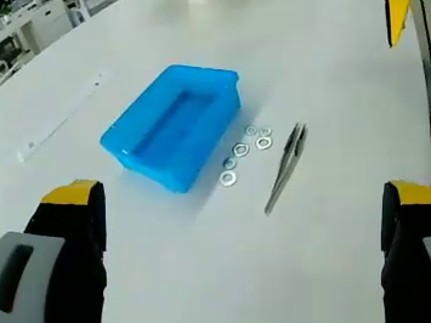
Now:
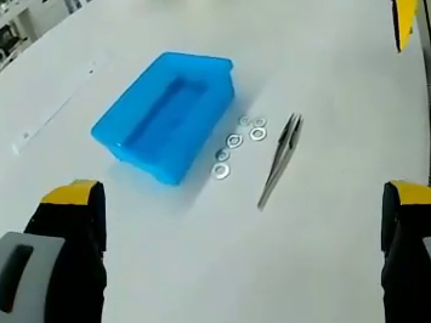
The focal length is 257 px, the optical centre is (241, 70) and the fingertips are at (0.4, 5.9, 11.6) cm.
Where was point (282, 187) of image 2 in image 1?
[287, 194]
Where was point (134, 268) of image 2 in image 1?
[139, 272]
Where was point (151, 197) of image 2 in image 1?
[159, 203]
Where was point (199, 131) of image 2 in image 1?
[206, 141]
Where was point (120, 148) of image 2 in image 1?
[128, 157]
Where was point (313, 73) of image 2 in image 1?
[316, 83]
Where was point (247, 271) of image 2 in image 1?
[253, 274]
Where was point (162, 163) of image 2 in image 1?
[170, 171]
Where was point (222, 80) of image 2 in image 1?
[228, 92]
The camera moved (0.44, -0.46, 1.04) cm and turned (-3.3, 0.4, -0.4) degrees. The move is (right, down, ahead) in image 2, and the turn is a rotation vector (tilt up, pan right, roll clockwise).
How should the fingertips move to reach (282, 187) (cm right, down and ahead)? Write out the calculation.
Match in image 1: (287, 194)
Lens distortion: too large to triangulate
Depth: about 23.0 cm
Right of the camera: about 3.9 cm
Down from the camera: about 11.5 cm
From the fingertips = (right, down, depth) - fingertips = (3.9, 11.5, 23.0) - (0.4, 5.9, 11.6) = (3.5, 5.6, 11.4) cm
Between the fingers? no
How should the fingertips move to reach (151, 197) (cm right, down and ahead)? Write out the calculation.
Match in image 1: (159, 203)
Lens distortion: too large to triangulate
Depth: about 24.2 cm
Right of the camera: about -9.8 cm
Down from the camera: about 13.8 cm
From the fingertips = (right, down, depth) - fingertips = (-9.8, 13.8, 24.2) - (0.4, 5.9, 11.6) = (-10.2, 7.9, 12.6) cm
Between the fingers? no
